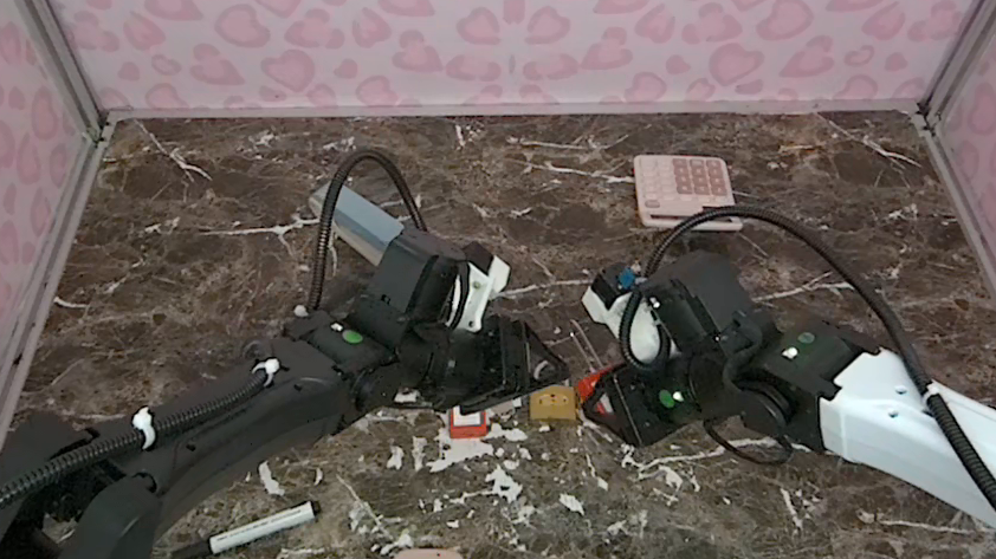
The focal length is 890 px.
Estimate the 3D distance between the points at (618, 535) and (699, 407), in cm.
23.4
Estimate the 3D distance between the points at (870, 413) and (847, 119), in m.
0.765
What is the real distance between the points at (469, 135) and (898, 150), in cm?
57.7
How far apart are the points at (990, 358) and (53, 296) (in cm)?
108.0
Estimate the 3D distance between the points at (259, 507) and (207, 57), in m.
0.602
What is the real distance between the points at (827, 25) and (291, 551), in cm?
91.0
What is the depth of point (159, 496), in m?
0.469
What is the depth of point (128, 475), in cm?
46.5
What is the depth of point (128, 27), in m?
1.162
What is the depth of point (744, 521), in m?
0.870
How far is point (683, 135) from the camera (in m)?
1.206
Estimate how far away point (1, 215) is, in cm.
106.2
